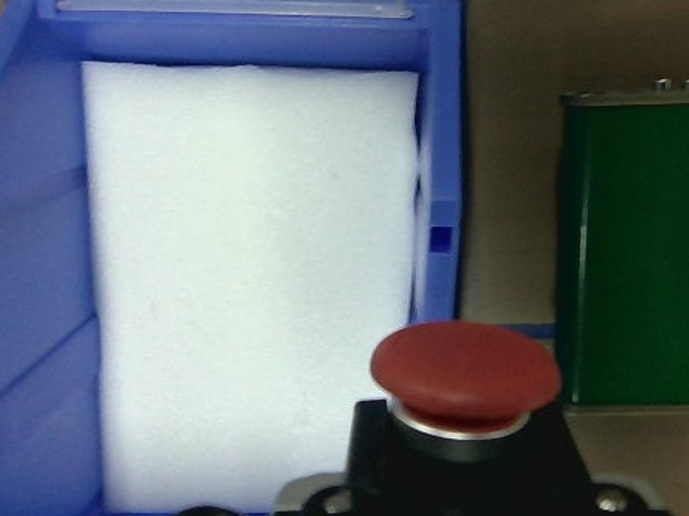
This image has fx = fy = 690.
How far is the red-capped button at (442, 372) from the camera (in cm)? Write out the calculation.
Physical span ≈ 4.1 cm
Edge pixels: (371, 367), (559, 382)
Span in pixels = √((559 − 371)² + (382 − 367)²) = 189 px
Distance = focal length × physical span ÷ span in pixels = 690 × 4.1 ÷ 189 = 15.0 cm
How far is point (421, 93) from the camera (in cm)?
34.0
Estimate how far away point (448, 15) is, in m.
0.31
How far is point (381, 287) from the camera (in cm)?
37.0
